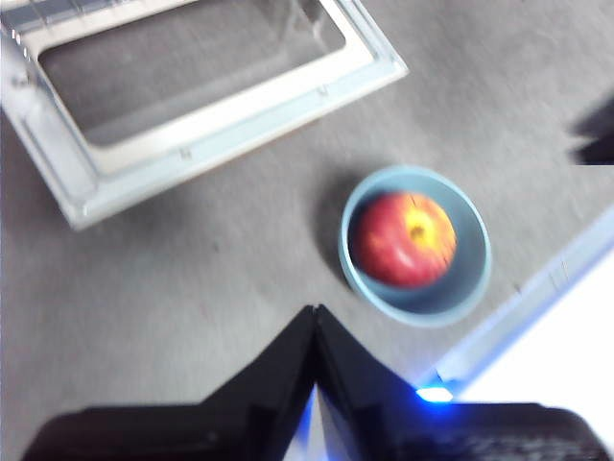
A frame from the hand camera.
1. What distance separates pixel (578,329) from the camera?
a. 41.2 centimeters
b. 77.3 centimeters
a
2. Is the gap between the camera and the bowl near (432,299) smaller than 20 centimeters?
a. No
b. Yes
a
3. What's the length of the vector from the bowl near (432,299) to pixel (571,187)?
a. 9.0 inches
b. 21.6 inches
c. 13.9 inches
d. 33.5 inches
a
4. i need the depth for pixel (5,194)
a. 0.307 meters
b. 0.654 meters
a
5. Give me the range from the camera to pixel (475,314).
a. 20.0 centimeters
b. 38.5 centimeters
b
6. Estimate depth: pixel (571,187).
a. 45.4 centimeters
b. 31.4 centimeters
a
